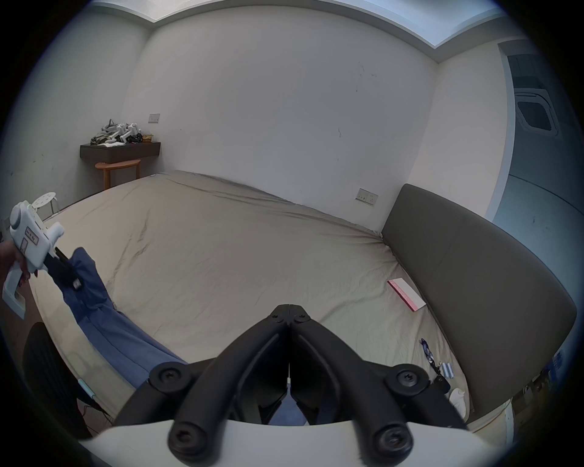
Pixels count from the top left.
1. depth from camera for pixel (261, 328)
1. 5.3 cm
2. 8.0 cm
2. 8.0 cm
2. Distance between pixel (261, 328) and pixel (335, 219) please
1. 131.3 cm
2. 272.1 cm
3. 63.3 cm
1. 131.3 cm
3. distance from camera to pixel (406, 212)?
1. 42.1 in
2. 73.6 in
1. 42.1 in
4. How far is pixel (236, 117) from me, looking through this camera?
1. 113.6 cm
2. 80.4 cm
1. 113.6 cm
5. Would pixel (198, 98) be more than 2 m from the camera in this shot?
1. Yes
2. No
2. No
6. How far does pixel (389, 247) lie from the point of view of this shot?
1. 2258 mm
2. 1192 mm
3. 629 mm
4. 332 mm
2. 1192 mm
